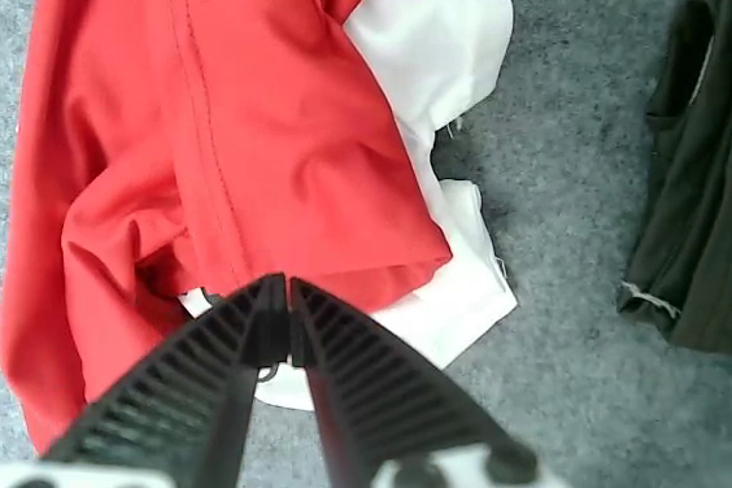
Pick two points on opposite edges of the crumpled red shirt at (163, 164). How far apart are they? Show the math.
Actual span ≈ 13.2 cm
Endpoints: (14, 164), (409, 164)
Apparent span = 409 - 14 = 395 px
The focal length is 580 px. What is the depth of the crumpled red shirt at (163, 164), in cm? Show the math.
Distance from the camera = focal length * actual span / apparent span = 580 * 13.2 / 395 = 19.4 cm
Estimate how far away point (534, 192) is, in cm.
24.5
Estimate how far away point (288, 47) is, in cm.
17.9
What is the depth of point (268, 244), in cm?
19.9
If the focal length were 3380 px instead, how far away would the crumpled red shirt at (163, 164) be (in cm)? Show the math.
Distance from the camera = focal length * actual span / apparent span = 3380 * 13.2 / 395 = 113.0 cm
